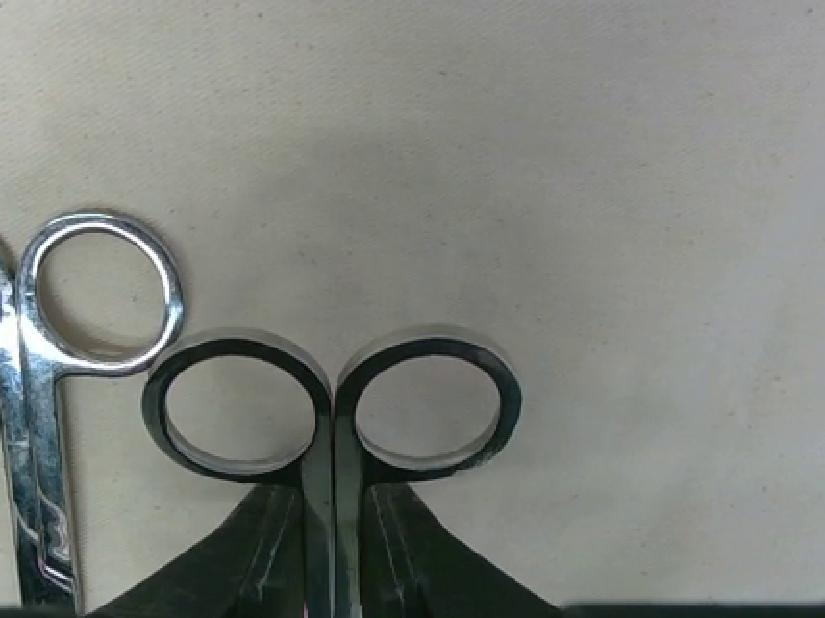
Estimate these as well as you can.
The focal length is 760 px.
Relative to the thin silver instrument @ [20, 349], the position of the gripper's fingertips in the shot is lower.
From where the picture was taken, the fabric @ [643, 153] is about 5 in away.
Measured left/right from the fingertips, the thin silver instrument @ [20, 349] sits 2 in to the left.
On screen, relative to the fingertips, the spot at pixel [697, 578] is lower.
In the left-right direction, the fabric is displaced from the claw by 2 in to the right.
